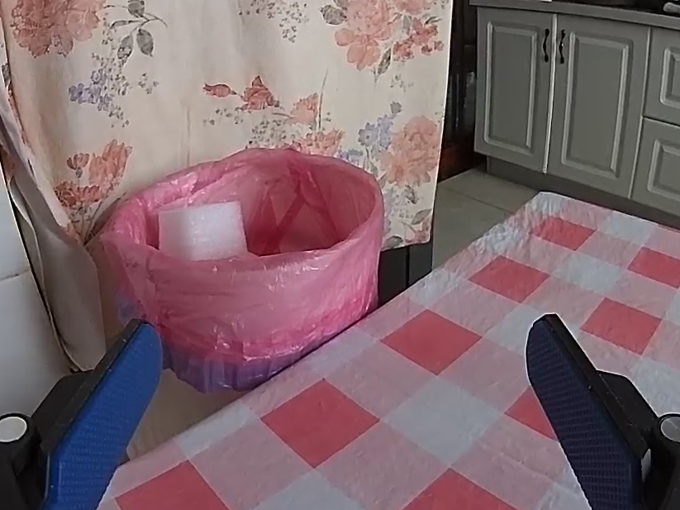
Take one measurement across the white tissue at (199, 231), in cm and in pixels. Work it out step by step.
Real size ≈ 8.1 cm
Endpoints: (158, 235), (243, 228)
Apparent size = √((243 - 158)² + (235 - 228)²) = 85 px
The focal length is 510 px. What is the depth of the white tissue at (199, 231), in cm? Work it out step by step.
Distance = focal length · real size / apparent size = 510 · 8.1 / 85 = 48.6 cm
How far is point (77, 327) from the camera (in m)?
0.505
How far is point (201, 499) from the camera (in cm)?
25.0
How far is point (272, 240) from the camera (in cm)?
57.3
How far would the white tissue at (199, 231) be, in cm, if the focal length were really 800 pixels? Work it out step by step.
Distance = focal length · real size / apparent size = 800 · 8.1 / 85 = 76.2 cm
